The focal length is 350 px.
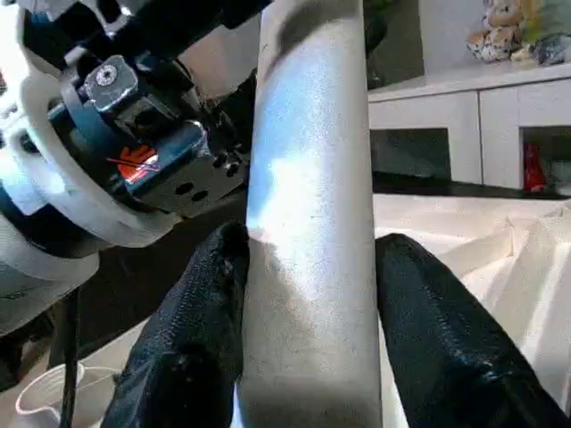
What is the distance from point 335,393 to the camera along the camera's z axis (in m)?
0.085

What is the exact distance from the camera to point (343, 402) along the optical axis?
0.085m

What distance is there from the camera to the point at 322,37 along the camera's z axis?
0.119 metres

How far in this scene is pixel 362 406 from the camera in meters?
0.085

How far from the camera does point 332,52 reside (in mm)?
117

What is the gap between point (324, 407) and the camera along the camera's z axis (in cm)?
8.4

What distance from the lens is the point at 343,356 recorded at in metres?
0.087

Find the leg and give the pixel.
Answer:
[312, 232]
